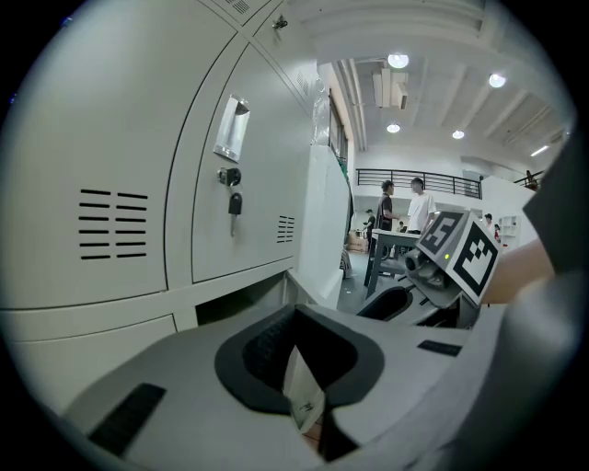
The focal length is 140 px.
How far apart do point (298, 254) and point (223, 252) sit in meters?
0.245

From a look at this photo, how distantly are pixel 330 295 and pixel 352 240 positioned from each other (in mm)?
3664

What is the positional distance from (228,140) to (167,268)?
0.585ft

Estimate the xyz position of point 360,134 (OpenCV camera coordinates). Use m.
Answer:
(2.577, -3.786, 4.379)

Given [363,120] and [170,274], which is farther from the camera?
[363,120]

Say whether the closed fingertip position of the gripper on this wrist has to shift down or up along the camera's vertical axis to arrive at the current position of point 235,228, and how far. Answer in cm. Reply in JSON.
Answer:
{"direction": "up", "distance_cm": 6.0}

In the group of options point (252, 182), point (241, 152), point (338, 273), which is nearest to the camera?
point (241, 152)

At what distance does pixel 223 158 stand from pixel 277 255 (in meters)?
0.213

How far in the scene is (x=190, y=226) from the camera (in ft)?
0.456

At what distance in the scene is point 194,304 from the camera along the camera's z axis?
145 millimetres

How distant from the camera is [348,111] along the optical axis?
3352mm

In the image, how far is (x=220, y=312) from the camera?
0.410 meters

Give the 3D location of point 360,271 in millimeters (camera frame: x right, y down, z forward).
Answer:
(1231, 716, 2355)

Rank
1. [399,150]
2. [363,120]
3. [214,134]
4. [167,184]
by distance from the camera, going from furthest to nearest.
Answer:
1. [399,150]
2. [363,120]
3. [214,134]
4. [167,184]

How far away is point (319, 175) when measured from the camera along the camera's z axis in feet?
1.229

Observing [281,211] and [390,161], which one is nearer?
[281,211]

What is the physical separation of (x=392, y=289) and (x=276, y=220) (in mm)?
235

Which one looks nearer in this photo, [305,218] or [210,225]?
[210,225]

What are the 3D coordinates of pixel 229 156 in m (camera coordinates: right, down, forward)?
(-0.088, -0.105, 0.168)

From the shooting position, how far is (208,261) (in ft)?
0.534

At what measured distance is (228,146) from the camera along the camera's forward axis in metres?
0.163

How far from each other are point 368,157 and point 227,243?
682.8 cm

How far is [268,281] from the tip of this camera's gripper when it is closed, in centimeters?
37.4

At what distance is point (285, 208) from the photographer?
30.9cm

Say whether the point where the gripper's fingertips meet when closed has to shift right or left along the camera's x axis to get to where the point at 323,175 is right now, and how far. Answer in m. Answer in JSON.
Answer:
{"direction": "right", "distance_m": 0.077}

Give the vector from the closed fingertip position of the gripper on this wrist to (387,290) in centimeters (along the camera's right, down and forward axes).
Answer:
(12.2, 2.5, 5.1)

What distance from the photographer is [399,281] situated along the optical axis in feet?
0.525
